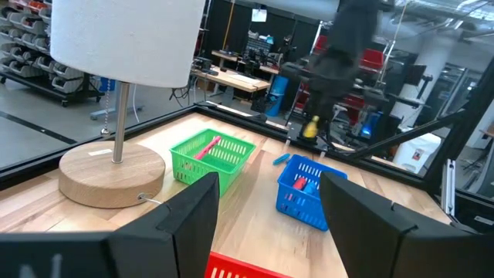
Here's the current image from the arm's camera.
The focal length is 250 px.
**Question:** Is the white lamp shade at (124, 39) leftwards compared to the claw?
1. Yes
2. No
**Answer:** 1. Yes

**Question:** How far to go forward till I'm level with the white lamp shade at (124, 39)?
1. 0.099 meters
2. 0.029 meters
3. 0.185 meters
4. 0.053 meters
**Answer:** 3. 0.185 meters

